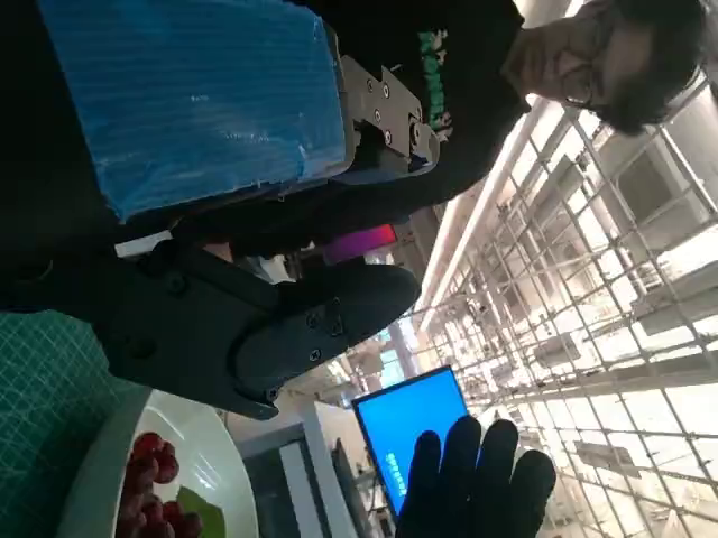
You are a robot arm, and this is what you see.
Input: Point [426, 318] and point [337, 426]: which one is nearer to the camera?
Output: point [337, 426]
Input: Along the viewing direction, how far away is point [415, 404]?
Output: 1.51 meters
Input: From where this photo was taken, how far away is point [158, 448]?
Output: 0.29 meters
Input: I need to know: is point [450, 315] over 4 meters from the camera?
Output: yes
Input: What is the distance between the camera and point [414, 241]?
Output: 5.63 meters
